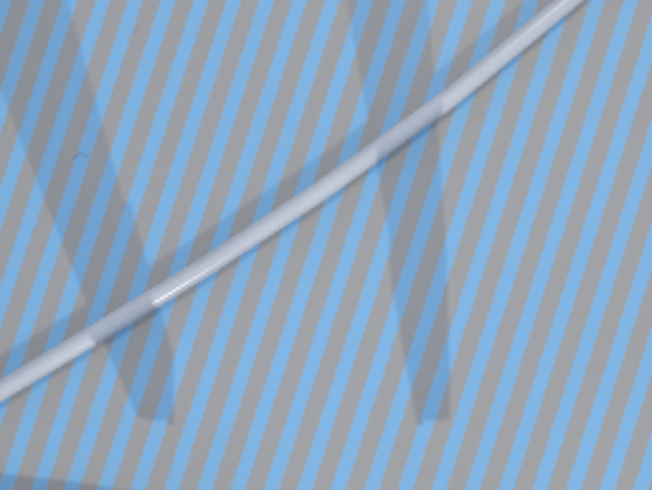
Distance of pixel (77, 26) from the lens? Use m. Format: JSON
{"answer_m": 0.177}
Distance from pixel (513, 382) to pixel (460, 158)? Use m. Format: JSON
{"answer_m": 0.062}
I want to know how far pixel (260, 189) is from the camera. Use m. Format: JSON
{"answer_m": 0.176}
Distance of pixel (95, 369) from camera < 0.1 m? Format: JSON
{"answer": false}
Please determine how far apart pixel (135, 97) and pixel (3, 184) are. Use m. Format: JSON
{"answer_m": 0.043}
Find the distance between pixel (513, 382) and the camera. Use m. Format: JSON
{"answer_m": 0.176}
